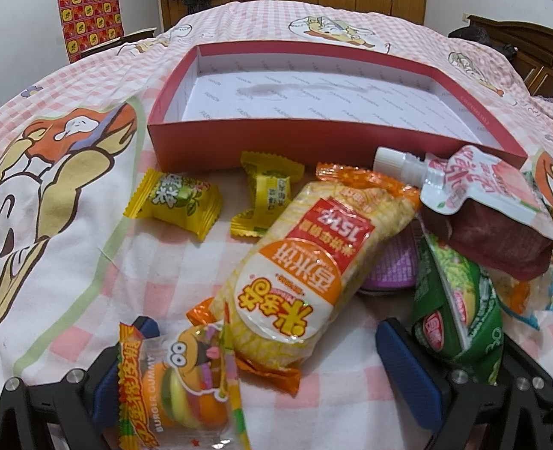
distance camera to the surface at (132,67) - 322 millimeters
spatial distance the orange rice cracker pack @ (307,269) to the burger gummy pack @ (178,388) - 55 millimeters
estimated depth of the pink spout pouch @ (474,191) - 81 millimeters
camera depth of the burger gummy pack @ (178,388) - 59 millimeters
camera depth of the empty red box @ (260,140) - 125 millimeters
